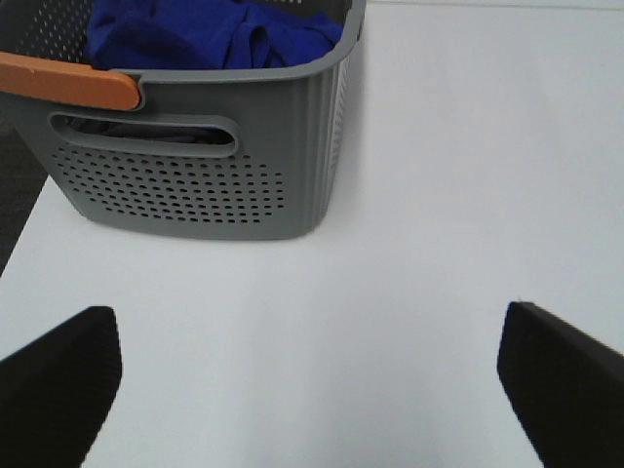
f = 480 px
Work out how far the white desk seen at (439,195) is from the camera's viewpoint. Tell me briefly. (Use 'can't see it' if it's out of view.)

The camera is 0.458 meters from the white desk seen at (439,195).

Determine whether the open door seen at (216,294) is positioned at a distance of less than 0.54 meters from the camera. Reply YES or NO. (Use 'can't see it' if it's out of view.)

can't see it

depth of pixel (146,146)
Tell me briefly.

Around 0.318 meters.

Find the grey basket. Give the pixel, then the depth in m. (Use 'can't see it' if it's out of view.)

(195,185), 0.353 meters

